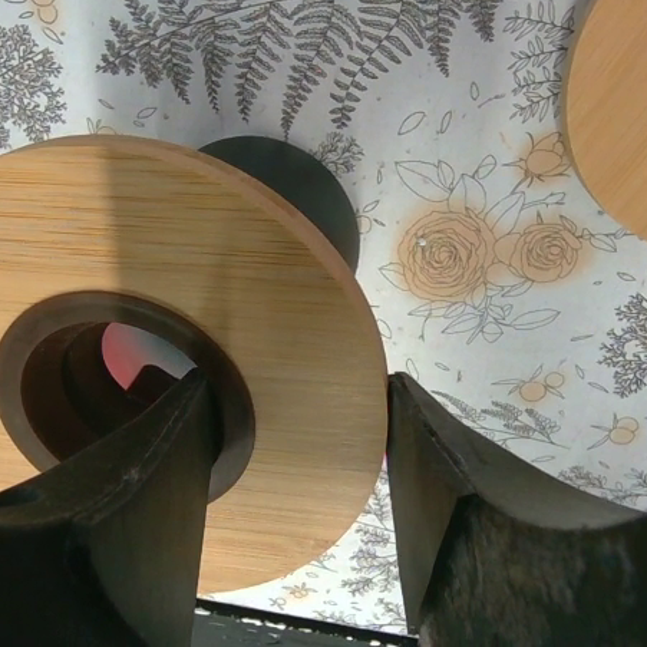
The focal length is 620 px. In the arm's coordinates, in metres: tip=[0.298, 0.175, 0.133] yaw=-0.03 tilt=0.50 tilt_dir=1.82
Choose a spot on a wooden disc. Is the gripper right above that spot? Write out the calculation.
Wooden disc: pixel (93, 213)
Spot straight below the gripper: (301, 386)
Error right in the image ≈ -0.037 m
Error up in the image ≈ 0.046 m
Image right, in the arm's axes = (cos(yaw), sin(yaw)) = (cos(-0.03), sin(-0.03)) = (1.000, -0.030)
Image up, in the arm's axes = (-sin(yaw), cos(yaw)) = (0.030, 1.000)
Move = error right * image right + error up * image up = -0.037 * (1.000, -0.030) + 0.046 * (0.030, 1.000) = (-0.036, 0.047) m
Target = tip + move = (0.298, 0.175) + (-0.036, 0.047) = (0.262, 0.222) m
Length of the move = sqrt((-0.036)^2 + 0.047^2) = 0.059 m
Lined up (within 0.02 m)? 0.059 >= 0.02, so no
